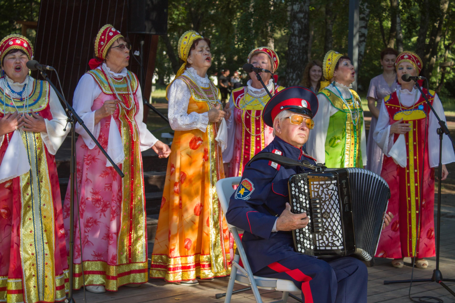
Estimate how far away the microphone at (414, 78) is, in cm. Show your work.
Opposite edges: (401, 78), (426, 78)
True size across the view ~ 20.2 cm
Apparent size = 426 - 401 = 25 px
Focal length ~ 500 px
Distance from the camera = focal length * true size / apparent size = 500 * 20.2 / 25 = 404.0 cm
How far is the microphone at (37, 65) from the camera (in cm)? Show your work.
Opposite edges: (27, 67), (54, 68)
True size across the view ~ 16.6 cm
Apparent size = sqrt((54 - 27)**2 + (68 - 67)**2) = 27 px
Distance from the camera = focal length * true size / apparent size = 500 * 16.6 / 27 = 307.4 cm
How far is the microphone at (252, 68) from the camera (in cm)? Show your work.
Opposite edges: (243, 69), (269, 70)
True size across the view ~ 20.3 cm
Apparent size = sqrt((269 - 243)**2 + (70 - 69)**2) = 26 px
Distance from the camera = focal length * true size / apparent size = 500 * 20.3 / 26 = 390.4 cm
